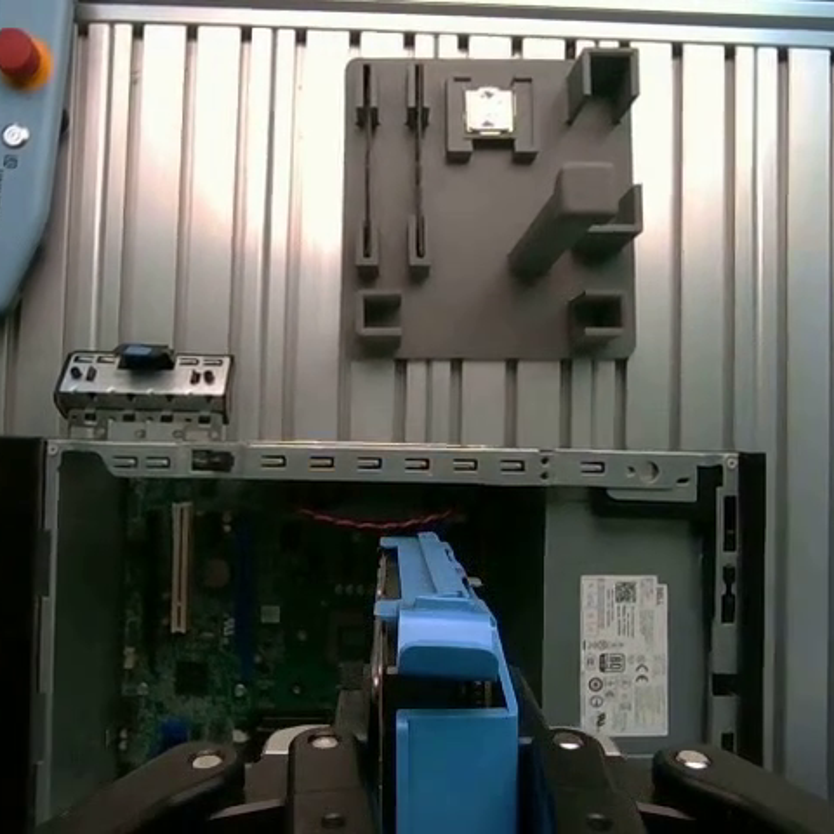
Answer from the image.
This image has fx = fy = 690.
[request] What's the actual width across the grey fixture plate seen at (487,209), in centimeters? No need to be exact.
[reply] ~20 cm
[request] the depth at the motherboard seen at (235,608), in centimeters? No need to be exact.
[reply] ~46 cm
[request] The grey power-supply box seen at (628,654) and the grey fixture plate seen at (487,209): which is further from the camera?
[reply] the grey fixture plate
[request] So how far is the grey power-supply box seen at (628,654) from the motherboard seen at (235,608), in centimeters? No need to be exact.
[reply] ~26 cm
